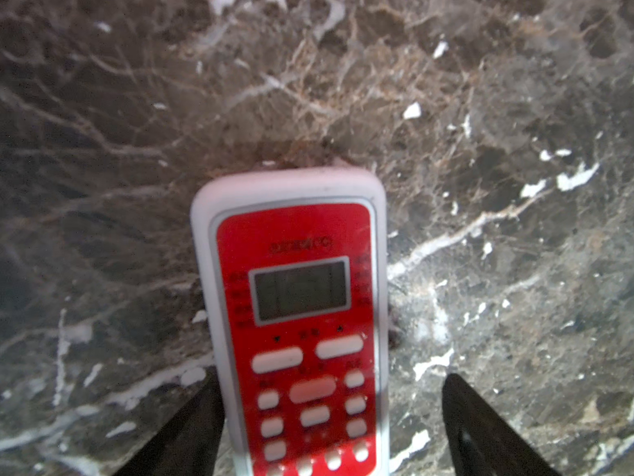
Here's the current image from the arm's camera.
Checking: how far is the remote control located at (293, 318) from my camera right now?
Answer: 8.1cm
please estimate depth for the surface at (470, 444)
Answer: 7.8cm
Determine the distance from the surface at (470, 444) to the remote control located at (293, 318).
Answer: 6.1cm
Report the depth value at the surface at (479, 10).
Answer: 8.7cm
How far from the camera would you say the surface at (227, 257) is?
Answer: 7.4cm
